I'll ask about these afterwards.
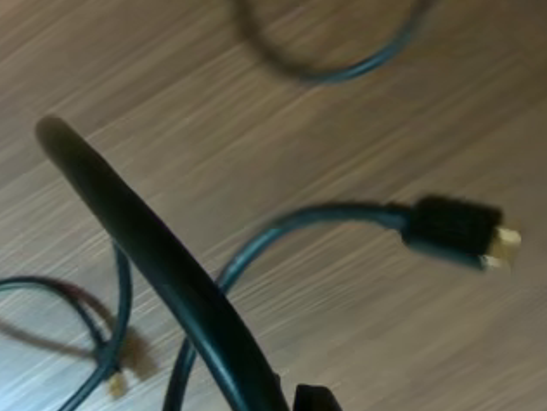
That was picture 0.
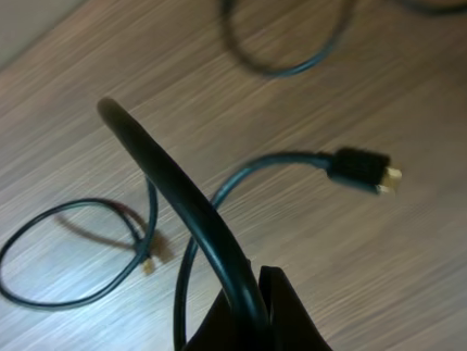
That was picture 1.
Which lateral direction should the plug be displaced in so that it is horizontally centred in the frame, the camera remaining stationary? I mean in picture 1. left
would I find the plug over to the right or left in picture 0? right
